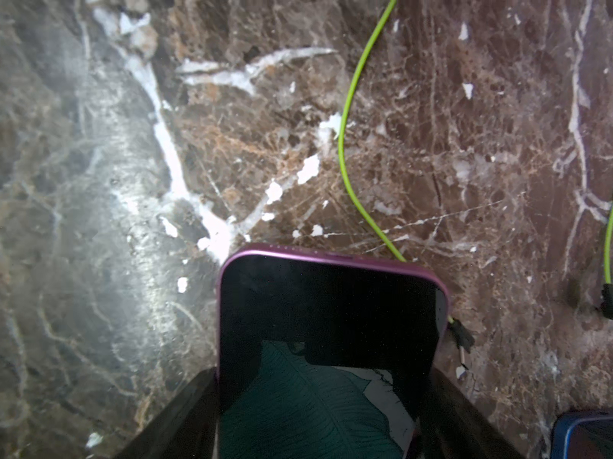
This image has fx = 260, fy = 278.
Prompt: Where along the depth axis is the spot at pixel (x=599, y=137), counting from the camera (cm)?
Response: 15.8

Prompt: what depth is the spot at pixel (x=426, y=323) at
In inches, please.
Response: 3.1

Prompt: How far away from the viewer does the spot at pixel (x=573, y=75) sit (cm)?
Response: 15.3

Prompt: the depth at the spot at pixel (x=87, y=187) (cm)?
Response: 11.1

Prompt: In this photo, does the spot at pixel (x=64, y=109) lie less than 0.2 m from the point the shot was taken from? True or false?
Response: true

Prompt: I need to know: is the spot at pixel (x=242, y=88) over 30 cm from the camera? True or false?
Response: false

